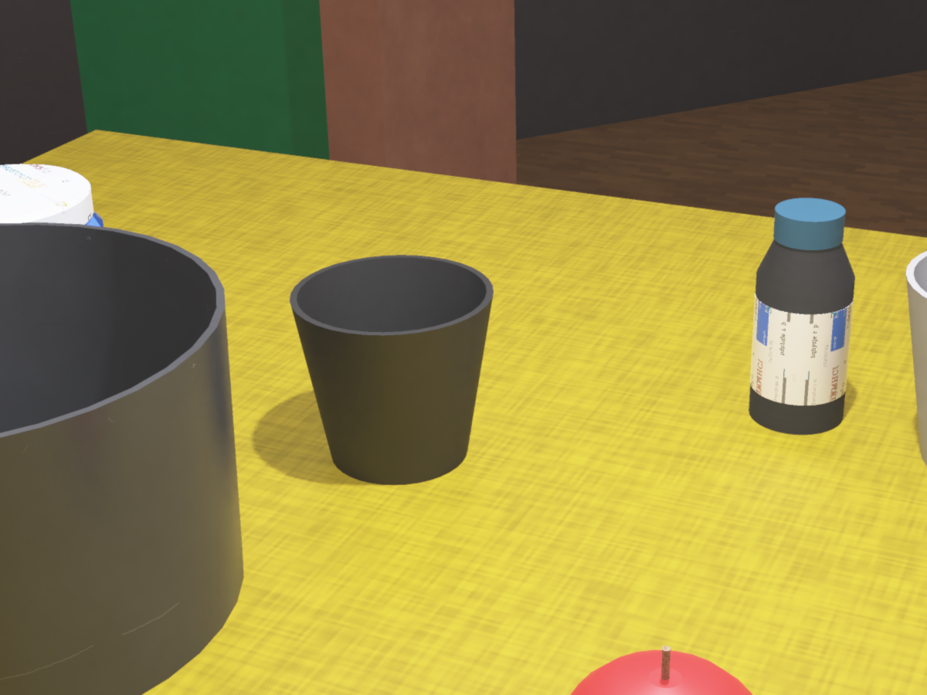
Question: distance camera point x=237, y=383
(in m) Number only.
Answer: 0.772

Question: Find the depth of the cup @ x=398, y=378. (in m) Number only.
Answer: 0.646

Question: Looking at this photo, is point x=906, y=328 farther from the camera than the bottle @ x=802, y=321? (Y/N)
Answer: Y

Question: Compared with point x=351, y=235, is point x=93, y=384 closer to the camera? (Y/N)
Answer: Y

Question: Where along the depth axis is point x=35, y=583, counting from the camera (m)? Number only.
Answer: 0.507

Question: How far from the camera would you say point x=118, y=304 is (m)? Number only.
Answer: 0.655

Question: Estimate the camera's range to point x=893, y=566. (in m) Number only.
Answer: 0.611

